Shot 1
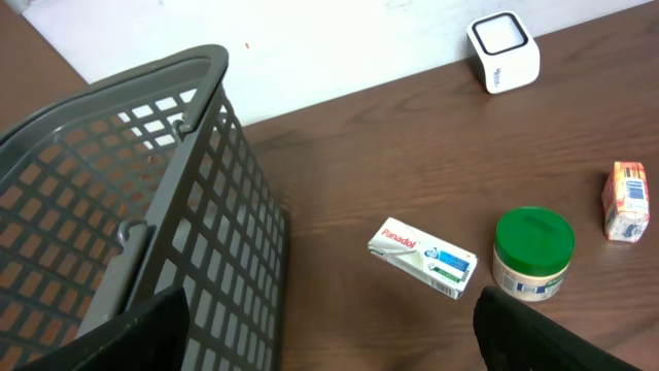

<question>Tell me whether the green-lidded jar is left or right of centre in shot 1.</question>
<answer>right</answer>
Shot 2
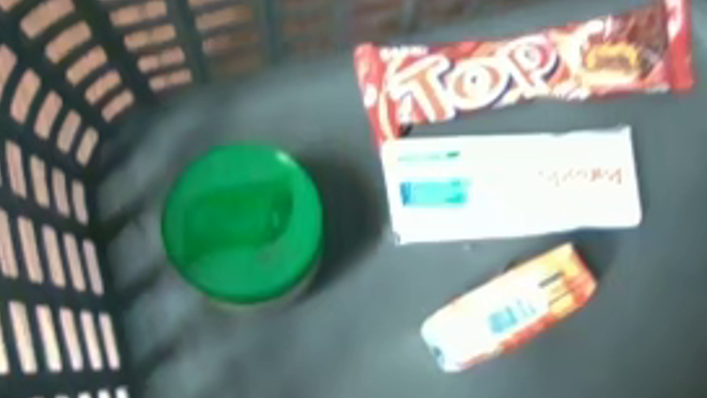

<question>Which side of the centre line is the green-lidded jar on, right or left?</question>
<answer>left</answer>
